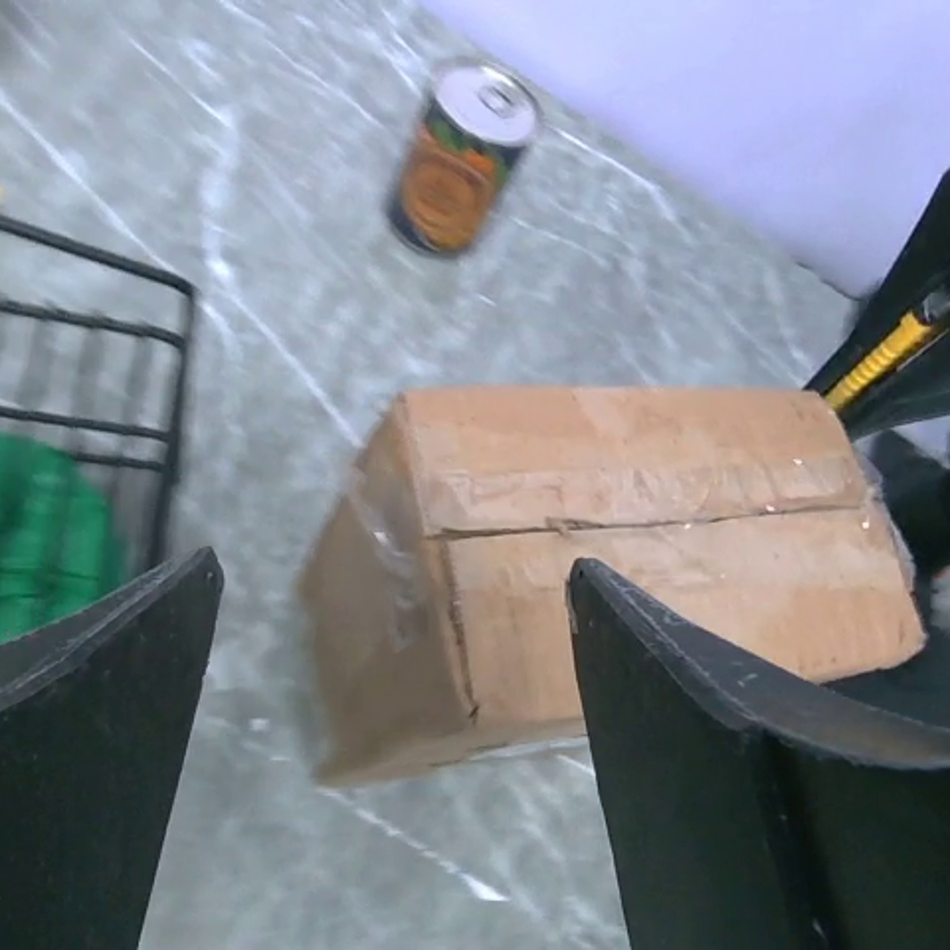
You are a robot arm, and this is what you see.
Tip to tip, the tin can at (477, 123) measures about 12.6 cm.
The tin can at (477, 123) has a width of 6.4 cm.
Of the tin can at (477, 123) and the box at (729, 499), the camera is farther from the tin can.
